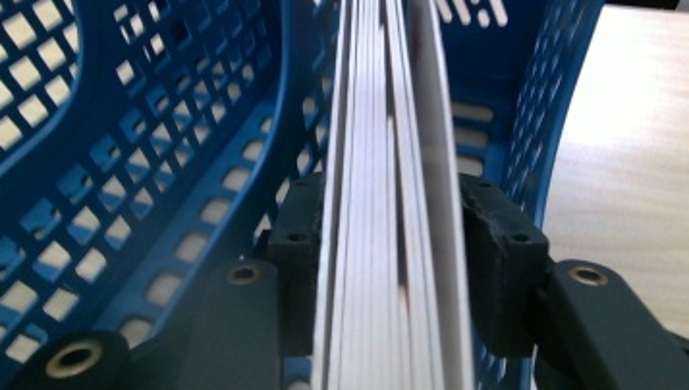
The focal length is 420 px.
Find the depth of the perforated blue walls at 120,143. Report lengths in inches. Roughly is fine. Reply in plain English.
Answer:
The perforated blue walls at 120,143 appears at a camera distance of 7 inches.
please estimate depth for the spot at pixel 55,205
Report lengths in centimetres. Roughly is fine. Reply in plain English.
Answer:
The spot at pixel 55,205 is at a depth of 16 centimetres.
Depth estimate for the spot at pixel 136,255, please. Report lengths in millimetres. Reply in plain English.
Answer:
The spot at pixel 136,255 lies at roughly 212 millimetres from the camera.
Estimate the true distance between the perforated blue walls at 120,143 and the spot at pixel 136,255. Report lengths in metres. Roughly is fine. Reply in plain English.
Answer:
The spot at pixel 136,255 lies at a distance from the perforated blue walls at 120,143 of about 0.06 metres.
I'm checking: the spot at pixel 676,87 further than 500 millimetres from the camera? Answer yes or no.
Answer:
No.
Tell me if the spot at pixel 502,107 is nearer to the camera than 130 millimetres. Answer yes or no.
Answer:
No.
